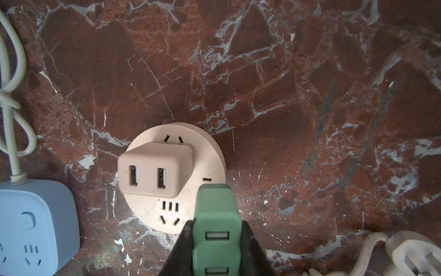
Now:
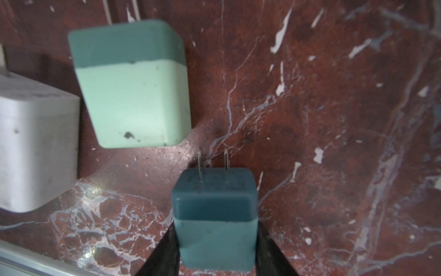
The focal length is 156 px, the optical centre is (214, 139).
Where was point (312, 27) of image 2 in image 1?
[137, 274]
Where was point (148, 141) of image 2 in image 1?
out of view
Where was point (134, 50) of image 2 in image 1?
out of view
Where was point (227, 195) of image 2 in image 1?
out of view
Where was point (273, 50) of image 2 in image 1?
out of view
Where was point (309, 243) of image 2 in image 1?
out of view
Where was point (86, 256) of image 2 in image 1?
out of view
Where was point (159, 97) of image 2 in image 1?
out of view
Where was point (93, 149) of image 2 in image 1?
out of view
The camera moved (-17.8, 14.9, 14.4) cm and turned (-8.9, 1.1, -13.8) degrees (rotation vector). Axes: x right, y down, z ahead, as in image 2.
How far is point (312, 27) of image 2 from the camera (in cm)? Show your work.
In image 1: (137, 274)
Lens distortion: small, but non-square pixels can throw off triangulation
Depth by eye ≈ 7.1 cm
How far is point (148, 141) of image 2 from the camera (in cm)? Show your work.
In image 1: out of view, so can't triangulate
Depth by eye ≈ 6.7 cm
